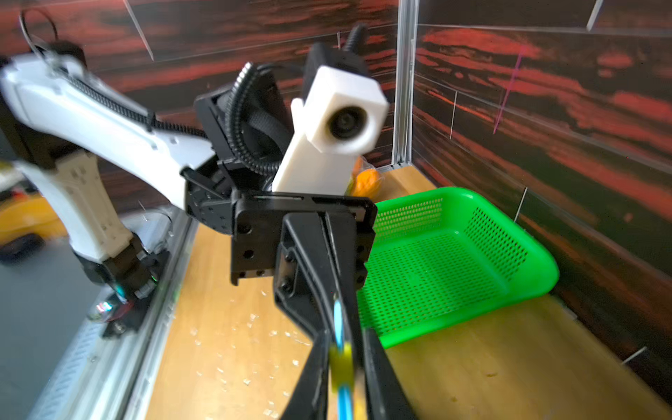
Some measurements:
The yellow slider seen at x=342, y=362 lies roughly 0.7 centimetres from the fingertips.
